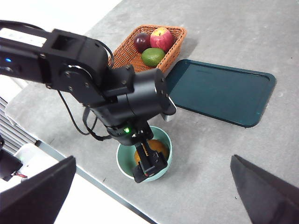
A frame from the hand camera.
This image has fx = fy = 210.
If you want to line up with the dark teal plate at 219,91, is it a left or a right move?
Horizontally, the dark teal plate at 219,91 is offset from the gripper to the right.
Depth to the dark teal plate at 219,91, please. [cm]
The depth of the dark teal plate at 219,91 is 52.5 centimeters.
